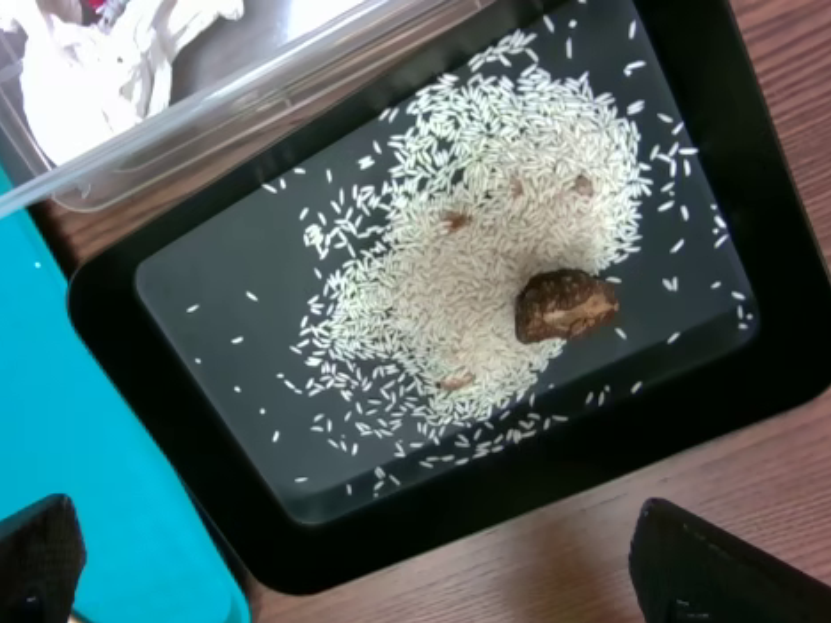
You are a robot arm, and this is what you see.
Q1. depth from camera for the black tray at 785,357
(Unit: metres) Digits only.
A1. 0.240

Q2. The black tray at 785,357 is on the left or the right of the end effector?
A2. right

